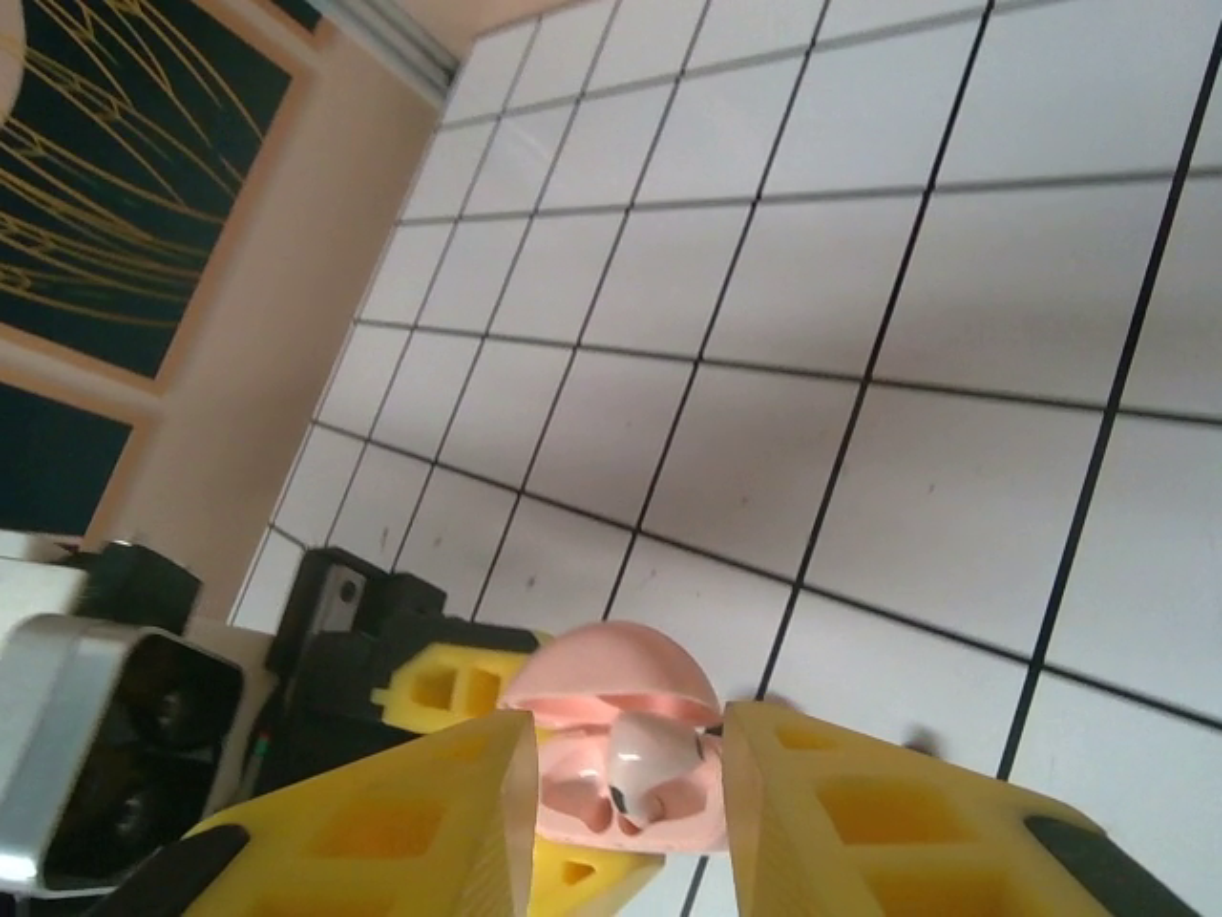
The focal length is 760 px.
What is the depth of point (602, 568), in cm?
41.5
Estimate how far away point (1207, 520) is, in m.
0.254
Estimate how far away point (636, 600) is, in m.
0.394
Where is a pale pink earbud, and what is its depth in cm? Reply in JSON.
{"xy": [655, 749], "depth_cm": 12.5}
